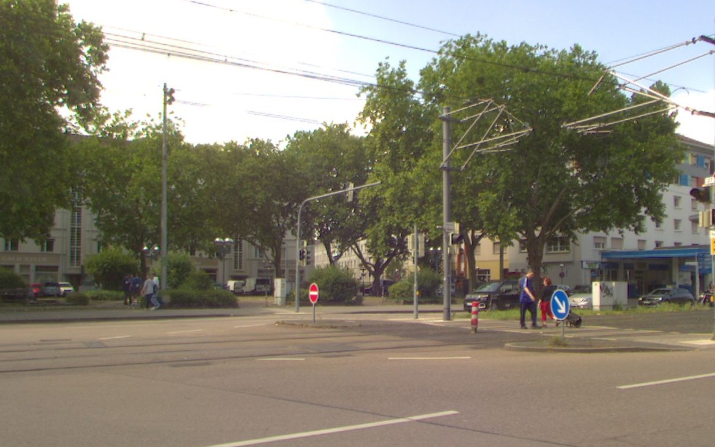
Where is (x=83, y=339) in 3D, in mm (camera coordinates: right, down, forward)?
(-6404, 2609, 14770)

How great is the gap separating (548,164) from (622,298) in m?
16.9

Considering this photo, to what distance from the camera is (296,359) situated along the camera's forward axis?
11.2 m

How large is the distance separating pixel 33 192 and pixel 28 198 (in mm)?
498

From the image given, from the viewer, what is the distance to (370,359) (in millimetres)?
11263

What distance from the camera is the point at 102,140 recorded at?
65.6m

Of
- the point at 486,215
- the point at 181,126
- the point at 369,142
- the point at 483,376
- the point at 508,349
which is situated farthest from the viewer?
the point at 369,142

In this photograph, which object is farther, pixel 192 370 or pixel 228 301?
pixel 228 301

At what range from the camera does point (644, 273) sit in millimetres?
75075

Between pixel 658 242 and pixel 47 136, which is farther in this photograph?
pixel 658 242

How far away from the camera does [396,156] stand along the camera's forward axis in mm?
60200

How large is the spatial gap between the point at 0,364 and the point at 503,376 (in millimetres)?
8024

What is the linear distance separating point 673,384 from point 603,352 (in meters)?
3.22

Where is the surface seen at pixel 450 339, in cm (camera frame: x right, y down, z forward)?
(225, 271, 1527)

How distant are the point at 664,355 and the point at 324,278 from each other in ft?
90.9

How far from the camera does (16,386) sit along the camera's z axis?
27.2 ft

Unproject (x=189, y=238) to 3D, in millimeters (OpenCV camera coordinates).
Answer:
(-15428, 1382, 58537)

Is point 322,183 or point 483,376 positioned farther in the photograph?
point 322,183

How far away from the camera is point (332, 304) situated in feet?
127

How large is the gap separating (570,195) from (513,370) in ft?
129

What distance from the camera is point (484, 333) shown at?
1720cm

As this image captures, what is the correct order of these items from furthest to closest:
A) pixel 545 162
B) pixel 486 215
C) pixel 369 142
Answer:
pixel 369 142 → pixel 545 162 → pixel 486 215

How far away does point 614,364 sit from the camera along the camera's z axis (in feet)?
36.5
